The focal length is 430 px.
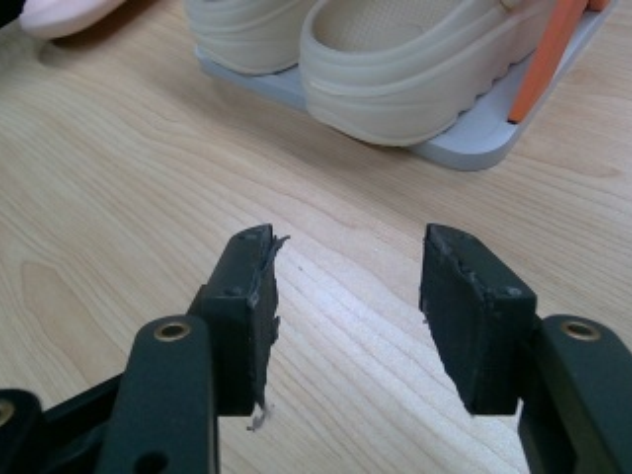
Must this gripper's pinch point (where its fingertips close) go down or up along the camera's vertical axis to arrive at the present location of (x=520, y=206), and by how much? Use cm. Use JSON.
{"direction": "up", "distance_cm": 2.1}

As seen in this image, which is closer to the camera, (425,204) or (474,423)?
(474,423)

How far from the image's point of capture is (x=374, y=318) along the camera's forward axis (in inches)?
7.43

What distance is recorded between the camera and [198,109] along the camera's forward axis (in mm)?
298

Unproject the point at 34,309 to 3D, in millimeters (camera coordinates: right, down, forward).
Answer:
(-152, 39, 230)

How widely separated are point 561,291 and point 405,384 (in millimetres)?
77

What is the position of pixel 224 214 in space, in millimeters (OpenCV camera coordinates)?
(-51, -13, 240)

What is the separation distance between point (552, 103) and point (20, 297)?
1.032 ft

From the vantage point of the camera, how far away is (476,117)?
227 mm

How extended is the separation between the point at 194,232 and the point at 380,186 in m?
0.104

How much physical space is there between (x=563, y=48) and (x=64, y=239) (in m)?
0.293

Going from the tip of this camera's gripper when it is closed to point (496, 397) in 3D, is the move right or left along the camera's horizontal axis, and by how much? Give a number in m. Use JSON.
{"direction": "right", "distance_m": 0.024}

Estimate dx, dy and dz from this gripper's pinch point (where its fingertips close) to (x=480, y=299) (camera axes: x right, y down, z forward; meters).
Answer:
(0.020, 0.004, -0.038)

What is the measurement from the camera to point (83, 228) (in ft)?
0.841

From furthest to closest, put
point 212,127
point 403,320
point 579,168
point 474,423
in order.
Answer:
point 212,127 > point 579,168 > point 403,320 > point 474,423

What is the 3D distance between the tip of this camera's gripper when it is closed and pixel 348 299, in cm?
8.7

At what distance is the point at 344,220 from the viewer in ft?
0.726

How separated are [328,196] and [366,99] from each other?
0.056 m

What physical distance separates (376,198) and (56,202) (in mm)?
205

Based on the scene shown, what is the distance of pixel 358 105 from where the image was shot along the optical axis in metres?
0.200

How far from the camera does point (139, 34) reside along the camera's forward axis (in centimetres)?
37.7

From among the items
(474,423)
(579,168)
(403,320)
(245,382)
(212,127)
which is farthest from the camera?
(212,127)

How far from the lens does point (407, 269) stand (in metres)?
0.199

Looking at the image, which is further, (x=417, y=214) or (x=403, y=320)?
(x=417, y=214)

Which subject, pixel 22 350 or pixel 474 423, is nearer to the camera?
pixel 474 423

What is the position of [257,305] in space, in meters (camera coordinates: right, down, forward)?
(-0.010, 0.012, 0.076)

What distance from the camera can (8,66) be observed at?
39.4cm
